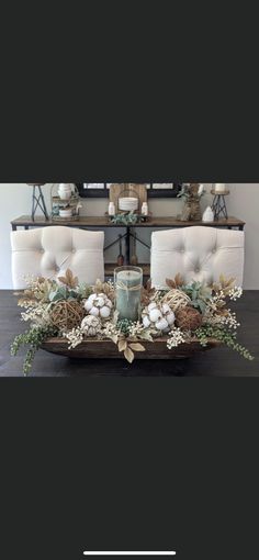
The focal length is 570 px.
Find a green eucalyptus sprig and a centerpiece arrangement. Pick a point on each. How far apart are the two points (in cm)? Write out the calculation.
Green eucalyptus sprig: pixel (223, 339), depth ≈ 184.2 cm
Centerpiece arrangement: pixel (127, 317), depth ≈ 194.1 cm
Gap in the image plane ≈ 31.6 cm
Depth gap = 194.1 − 184.2 = 9.9 cm
Distance = √(gap in the image plane² + depth gap²) = √(31.6² + 9.9²) = 33.1 cm
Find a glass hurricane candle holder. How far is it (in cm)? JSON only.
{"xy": [128, 292], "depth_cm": 192.8}
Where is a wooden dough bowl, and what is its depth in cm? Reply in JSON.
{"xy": [112, 349], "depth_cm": 191.1}
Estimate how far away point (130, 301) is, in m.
1.937
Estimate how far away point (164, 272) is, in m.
2.986
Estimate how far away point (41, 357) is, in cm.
200.1
